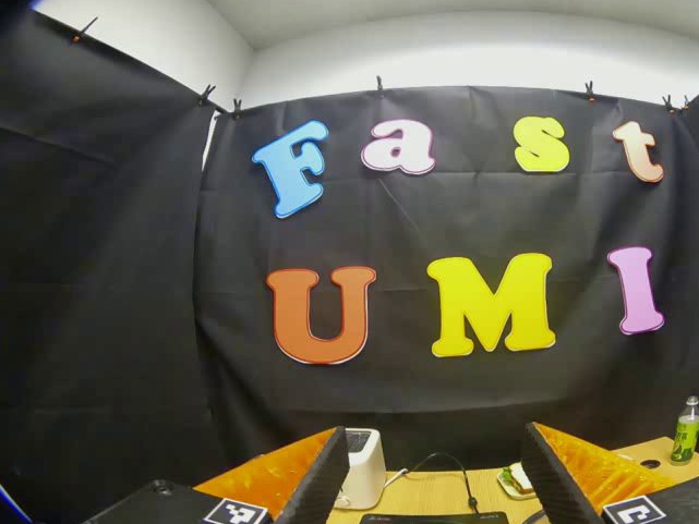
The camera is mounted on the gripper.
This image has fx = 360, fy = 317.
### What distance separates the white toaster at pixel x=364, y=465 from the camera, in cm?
Approx. 55.6 cm.

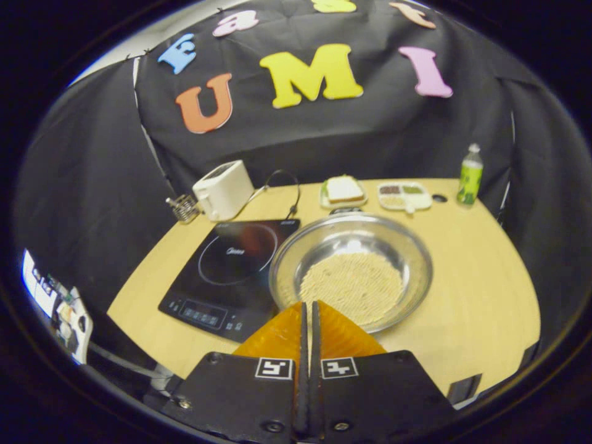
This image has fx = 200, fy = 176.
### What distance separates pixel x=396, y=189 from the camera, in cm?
Approx. 57.2 cm.

